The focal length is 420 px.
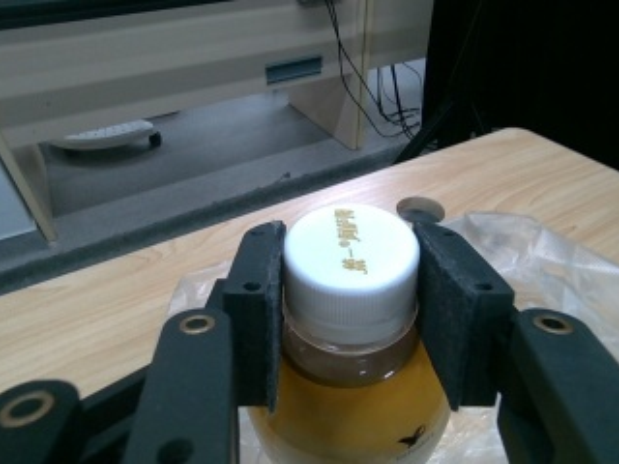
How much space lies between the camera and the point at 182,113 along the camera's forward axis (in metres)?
2.033

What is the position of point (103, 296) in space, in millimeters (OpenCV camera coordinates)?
(-172, 54, 347)

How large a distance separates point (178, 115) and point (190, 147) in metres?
0.355

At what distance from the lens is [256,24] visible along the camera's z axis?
1280 millimetres

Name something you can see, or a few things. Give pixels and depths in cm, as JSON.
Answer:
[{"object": "white cap", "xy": [353, 258], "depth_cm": 8.3}]

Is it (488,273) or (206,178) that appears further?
(206,178)

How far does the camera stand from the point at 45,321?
1.068ft

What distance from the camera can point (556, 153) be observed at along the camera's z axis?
0.524m

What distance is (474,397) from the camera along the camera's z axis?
0.077 m

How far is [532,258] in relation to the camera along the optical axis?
0.276 metres

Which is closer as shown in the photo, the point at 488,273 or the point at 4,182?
the point at 488,273

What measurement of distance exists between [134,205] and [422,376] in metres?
1.514

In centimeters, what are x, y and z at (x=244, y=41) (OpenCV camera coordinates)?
(-20.0, -58.9, 129.2)

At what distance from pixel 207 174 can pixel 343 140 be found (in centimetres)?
58.7

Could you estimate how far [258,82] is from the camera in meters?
1.392

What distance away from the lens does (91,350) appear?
30.5cm

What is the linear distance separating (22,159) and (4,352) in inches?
45.54
